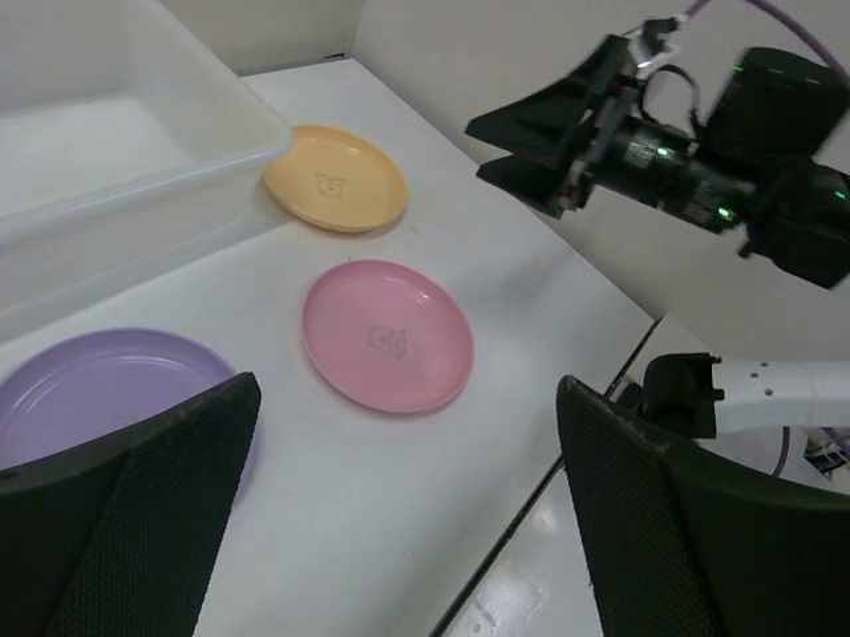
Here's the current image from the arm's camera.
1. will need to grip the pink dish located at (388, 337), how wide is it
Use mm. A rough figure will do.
200
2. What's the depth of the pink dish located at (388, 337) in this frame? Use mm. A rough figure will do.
591
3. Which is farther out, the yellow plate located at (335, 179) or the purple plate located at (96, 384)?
yellow plate
